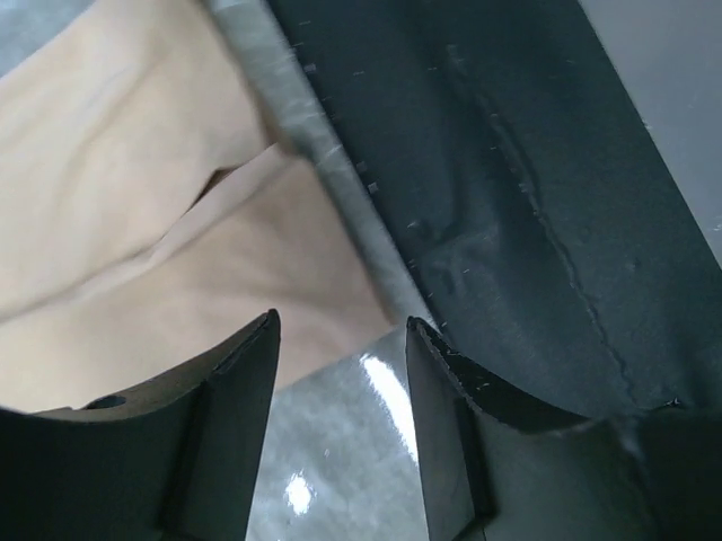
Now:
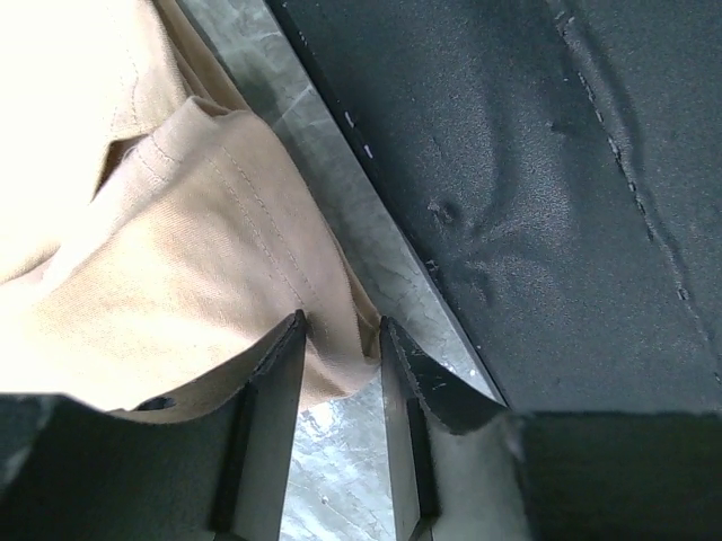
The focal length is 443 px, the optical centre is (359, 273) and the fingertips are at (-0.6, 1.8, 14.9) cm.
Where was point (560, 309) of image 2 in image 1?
[497, 297]
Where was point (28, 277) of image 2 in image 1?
[138, 259]
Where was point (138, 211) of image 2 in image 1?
[226, 216]
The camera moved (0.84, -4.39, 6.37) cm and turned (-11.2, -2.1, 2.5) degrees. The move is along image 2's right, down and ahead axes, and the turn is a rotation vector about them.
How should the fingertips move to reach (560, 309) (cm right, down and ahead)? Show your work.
In image 1: (497, 297)
Lens distortion: small
Corrected for the turn = (497, 297) rotated by (11.2, 2.1, -2.5) degrees = (516, 203)
Shift in y = 203 - 309 = -106 px
Pixels from centre = 203 - 273 = -70 px
Depth = (focal length · move down - pixels from centre · move ahead) / shift = (443 · (-4.39) - (-70) · 6.37) / (-106) = (-1944.77 - (-445.9)) / (-106) = -1498.87 / (-106) = 14.1 cm
Right of the camera = (x - centre x) · depth / focal length = (560 - 359) · 14.1 / 443 = 6.4 cm
Down from the camera = (y - centre y) · depth / focal length = (309 - 273) · 14.1 / 443 = 1.1 cm
From the fingertips = (right, down, depth) - fingertips = (6.4, 1.1, 14.1) - (-0.6, 1.8, 14.9) = (7.0, -0.7, -0.8) cm
Between the fingers? no
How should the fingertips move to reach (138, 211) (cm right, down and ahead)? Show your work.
In image 1: (226, 216)
Lens distortion: small
Corrected for the turn = (226, 216) rotated by (11.2, 2.1, -2.5) degrees = (234, 131)
Shift in x = 234 - 138 = 96 px
Pixels from centre = 234 - 359 = -125 px
Depth = (focal length · move right - pixels from centre · move ahead) / shift = (443 · 0.84 - (-125) · 6.37) / 96 = (372.12 - (-796.25)) / 96 = 1168.37 / 96 = 12.2 cm
Right of the camera = (x - centre x) · depth / focal length = (138 - 359) · 12.2 / 443 = -6.1 cm
Down from the camera = (y - centre y) · depth / focal length = (211 - 273) · 12.2 / 443 = -1.7 cm
From the fingertips = (right, down, depth) - fingertips = (-6.1, -1.7, 12.2) - (-0.6, 1.8, 14.9) = (-5.5, -3.5, -2.7) cm
Between the fingers? no
